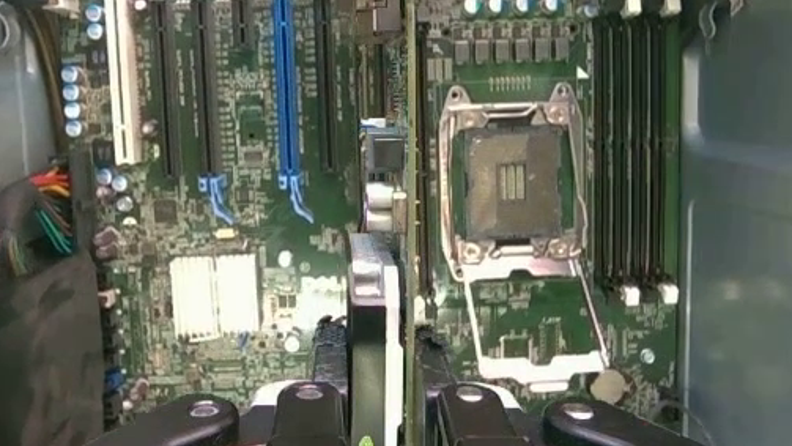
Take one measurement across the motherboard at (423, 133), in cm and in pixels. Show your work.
Real size ≈ 31.6 cm
Edges: (68, 133), (677, 133)
Apparent size = 677 - 68 = 609 px
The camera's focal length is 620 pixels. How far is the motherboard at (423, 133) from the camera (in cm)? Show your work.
Depth = focal length · real size / apparent size = 620 · 31.6 / 609 = 32.2 cm
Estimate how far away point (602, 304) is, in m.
0.334
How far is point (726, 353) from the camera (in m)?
0.297
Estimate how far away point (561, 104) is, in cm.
32.2
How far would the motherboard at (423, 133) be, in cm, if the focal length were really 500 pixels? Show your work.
Depth = focal length · real size / apparent size = 500 · 31.6 / 609 = 25.9 cm
